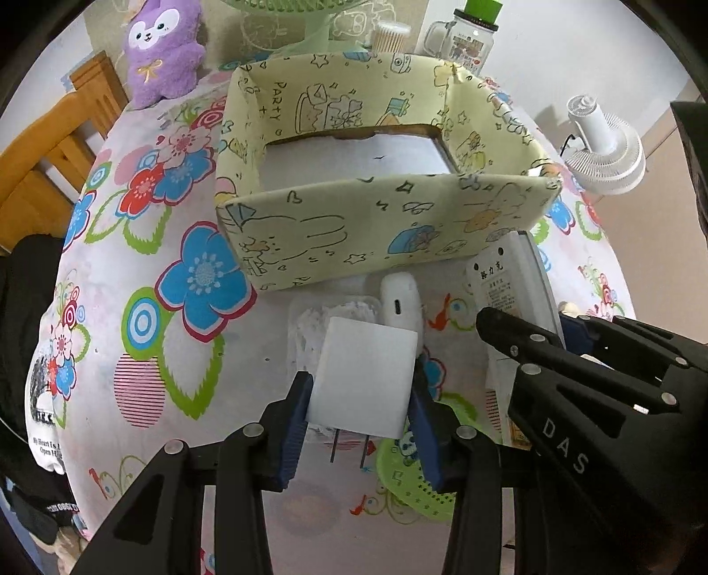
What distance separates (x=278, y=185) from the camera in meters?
0.197

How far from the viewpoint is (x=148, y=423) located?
0.143 meters

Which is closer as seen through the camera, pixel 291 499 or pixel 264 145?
pixel 291 499

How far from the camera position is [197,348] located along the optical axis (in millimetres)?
165

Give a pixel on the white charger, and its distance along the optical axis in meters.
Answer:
[365,376], 0.105 meters

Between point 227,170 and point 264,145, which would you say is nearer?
point 227,170

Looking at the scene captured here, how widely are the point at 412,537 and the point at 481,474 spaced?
0.152m

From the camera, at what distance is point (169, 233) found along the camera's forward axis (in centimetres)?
18.5

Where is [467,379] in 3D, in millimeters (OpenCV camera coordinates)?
(80, 51, 181)

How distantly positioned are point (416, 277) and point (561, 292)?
0.531 feet

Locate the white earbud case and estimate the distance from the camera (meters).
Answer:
[401,301], 0.147 meters

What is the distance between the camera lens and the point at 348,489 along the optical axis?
152mm

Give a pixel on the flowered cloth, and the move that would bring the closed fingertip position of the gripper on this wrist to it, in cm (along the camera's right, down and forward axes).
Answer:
[133, 398], offset (-17.0, 3.4, 1.6)

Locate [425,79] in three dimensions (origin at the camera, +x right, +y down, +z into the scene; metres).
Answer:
(0.060, -0.200, 0.168)

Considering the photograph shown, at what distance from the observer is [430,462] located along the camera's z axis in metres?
0.072

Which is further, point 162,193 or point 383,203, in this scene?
point 162,193

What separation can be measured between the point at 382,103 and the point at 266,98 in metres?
0.100

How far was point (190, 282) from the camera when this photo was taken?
177 millimetres

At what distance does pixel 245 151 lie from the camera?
0.388 feet

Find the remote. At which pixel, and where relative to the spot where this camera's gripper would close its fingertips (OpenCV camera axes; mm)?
(509, 283), offset (77, -47, -10)

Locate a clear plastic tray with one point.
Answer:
(310, 319)
